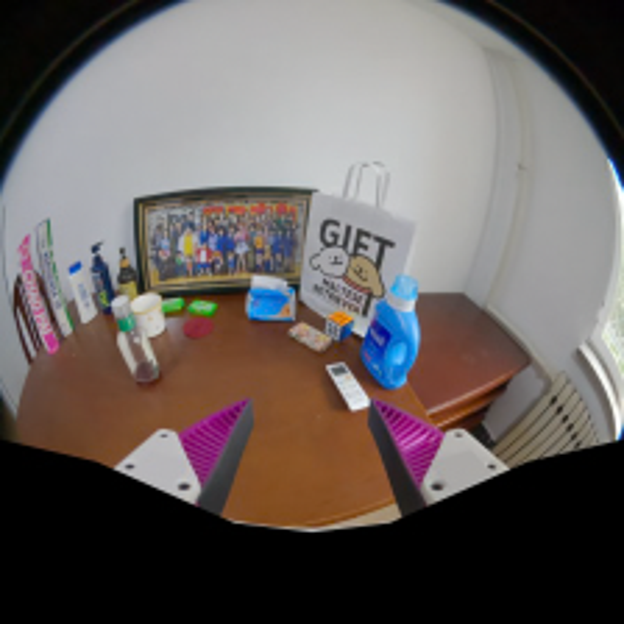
[INFO] distance from camera to the wooden worktop at pixel (279, 433): 0.40m
[INFO] range the blue bottle at pixel (396, 338) to the gift bag at pixel (357, 252): 0.24m
[INFO] measured distance the wooden worktop at pixel (279, 433) to pixel (179, 455): 0.37m
[INFO] estimated depth of the blue bottle at pixel (396, 338): 0.47m
[INFO] measured depth of pixel (263, 338): 0.61m
